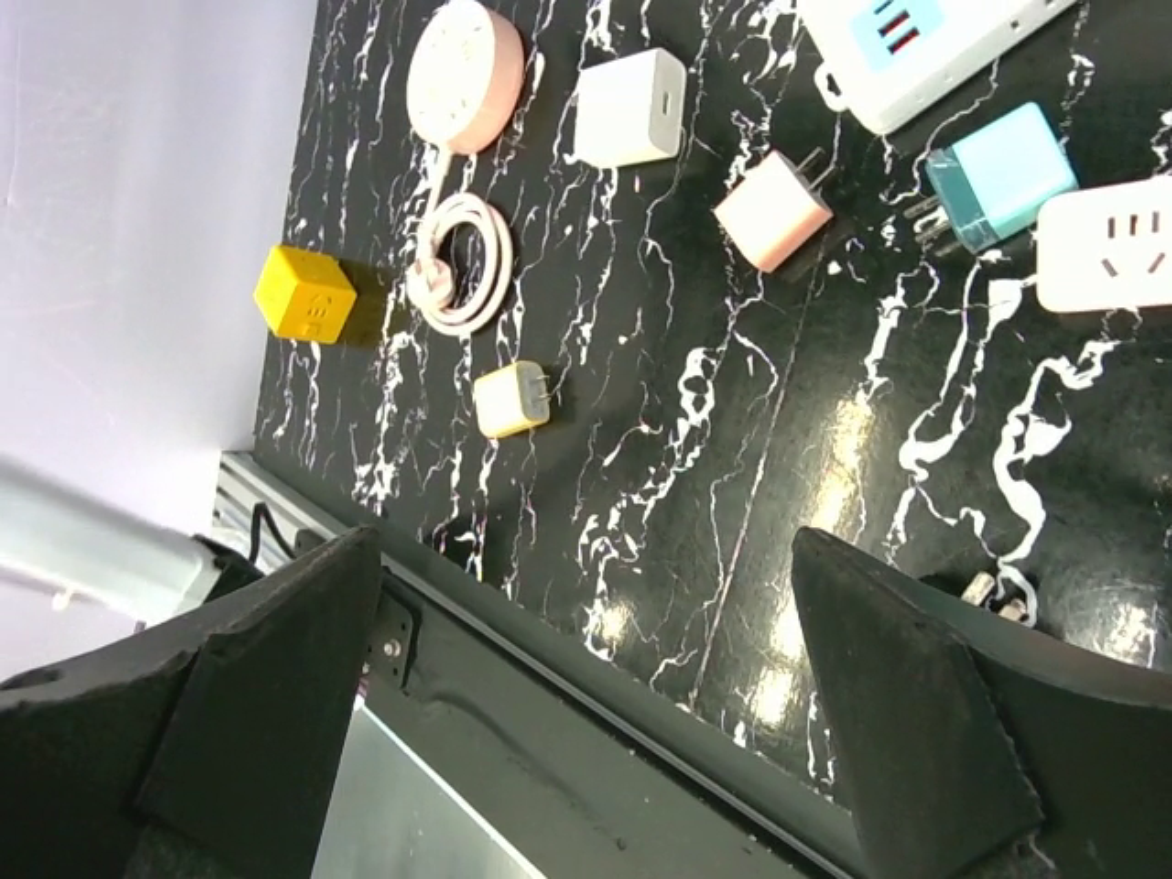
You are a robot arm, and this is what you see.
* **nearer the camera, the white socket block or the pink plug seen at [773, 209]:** The white socket block.
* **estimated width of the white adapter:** 6 cm.
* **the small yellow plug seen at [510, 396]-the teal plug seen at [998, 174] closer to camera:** The teal plug.
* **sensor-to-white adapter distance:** 41 cm.
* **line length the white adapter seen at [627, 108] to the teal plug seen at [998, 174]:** 20 cm.
